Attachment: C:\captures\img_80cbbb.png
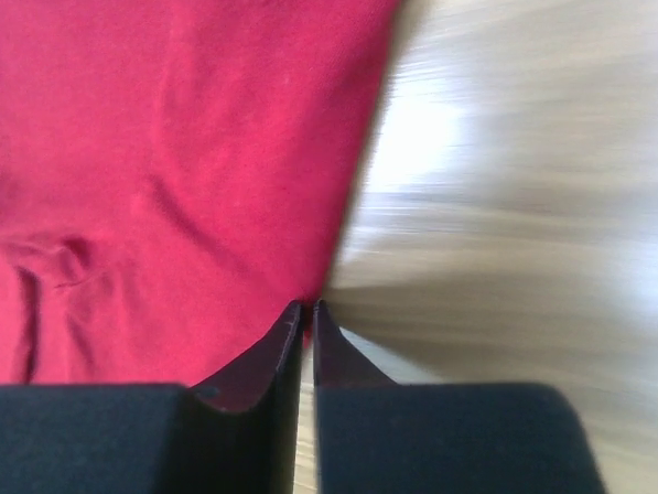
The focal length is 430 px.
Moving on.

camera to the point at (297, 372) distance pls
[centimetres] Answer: 9.8 cm
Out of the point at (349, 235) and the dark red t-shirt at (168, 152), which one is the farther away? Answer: the dark red t-shirt at (168, 152)
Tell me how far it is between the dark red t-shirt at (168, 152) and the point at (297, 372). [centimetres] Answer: 10.9 cm
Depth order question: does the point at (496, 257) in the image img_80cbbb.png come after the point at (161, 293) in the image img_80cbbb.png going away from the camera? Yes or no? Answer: no
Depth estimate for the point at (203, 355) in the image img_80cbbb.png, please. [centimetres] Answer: 18.3 cm
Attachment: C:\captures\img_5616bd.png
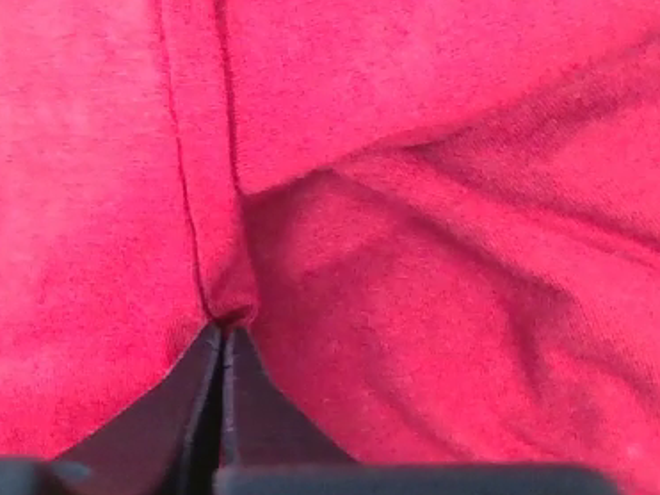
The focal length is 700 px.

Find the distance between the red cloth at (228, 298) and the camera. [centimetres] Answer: 13.6 cm
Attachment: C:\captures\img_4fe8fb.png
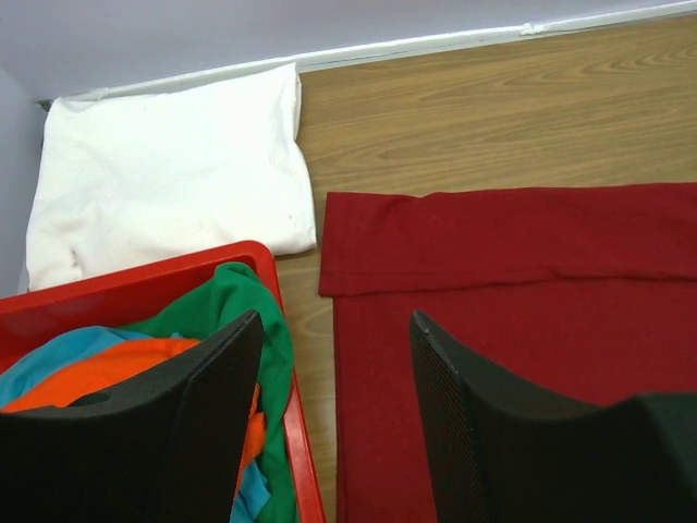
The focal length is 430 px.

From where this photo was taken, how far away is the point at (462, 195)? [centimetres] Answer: 41.5 cm
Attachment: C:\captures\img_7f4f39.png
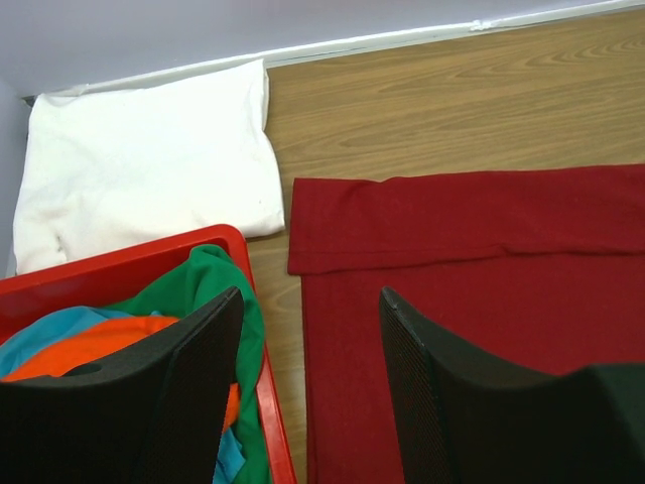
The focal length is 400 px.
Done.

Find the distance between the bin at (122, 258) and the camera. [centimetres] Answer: 31.6 cm
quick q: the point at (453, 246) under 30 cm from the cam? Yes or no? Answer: no
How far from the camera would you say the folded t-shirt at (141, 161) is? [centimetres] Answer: 41.8 cm
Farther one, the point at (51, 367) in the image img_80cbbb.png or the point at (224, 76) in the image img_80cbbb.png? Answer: the point at (51, 367) in the image img_80cbbb.png
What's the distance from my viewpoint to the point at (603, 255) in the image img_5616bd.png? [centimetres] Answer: 13.5 cm
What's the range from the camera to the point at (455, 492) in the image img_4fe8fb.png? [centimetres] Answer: 8.6 cm
